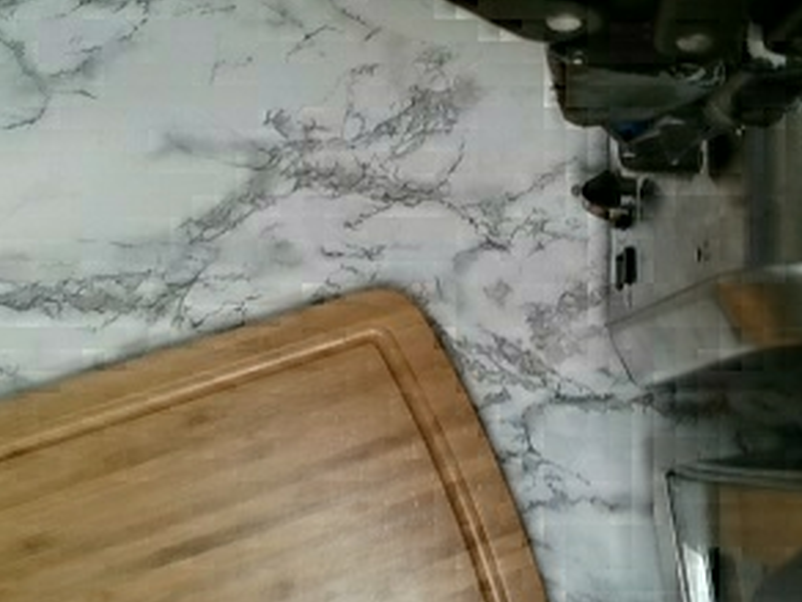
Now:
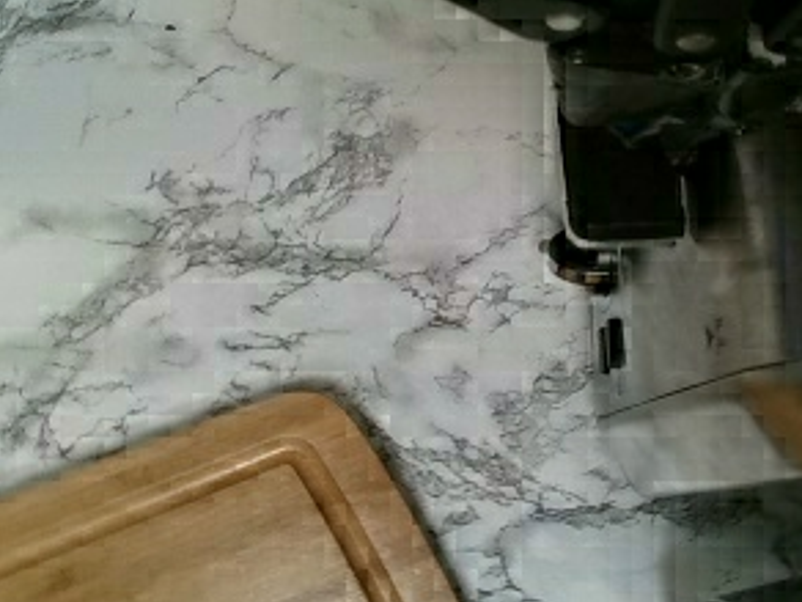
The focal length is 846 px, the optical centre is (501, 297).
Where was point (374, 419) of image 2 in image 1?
[435, 317]
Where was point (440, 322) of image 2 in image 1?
[490, 246]
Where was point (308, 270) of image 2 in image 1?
[389, 197]
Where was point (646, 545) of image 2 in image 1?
[638, 428]
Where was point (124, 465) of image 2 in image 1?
[249, 335]
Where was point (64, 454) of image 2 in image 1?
[195, 327]
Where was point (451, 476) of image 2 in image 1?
[492, 365]
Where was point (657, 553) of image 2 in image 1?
[645, 434]
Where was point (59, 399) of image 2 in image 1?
[192, 285]
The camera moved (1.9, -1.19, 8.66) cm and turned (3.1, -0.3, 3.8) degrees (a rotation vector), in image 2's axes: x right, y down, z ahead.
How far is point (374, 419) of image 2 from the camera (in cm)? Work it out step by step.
In image 1: (435, 317)
Lens distortion: small
Without the rotation = (435, 317) rotated by (-3.1, 0.3, -3.8) degrees = (442, 367)
Disparity in x = 442 - 374 = 68 px
Pixels from centre = 442 - 501 = -59 px
Depth = (focal length × move right - pixels from centre × move ahead) / disparity = (846 × 1.9 - (-59) × 8.66) / 68 = (1607.4 - (-510.94)) / 68 = 2118.34 / 68 = 31.2 cm
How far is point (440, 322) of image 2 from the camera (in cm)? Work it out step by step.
In image 1: (490, 246)
Lens distortion: small
Without the rotation = (490, 246) rotated by (-3.1, 0.3, -3.8) degrees = (493, 292)
Disparity in x = 493 - 440 = 53 px
Pixels from centre = 493 - 501 = -8 px
Depth = (focal length × move right - pixels from centre × move ahead) / disparity = (846 × 1.9 - (-8) × 8.66) / 53 = (1607.4 - (-69.28)) / 53 = 1676.68 / 53 = 31.6 cm
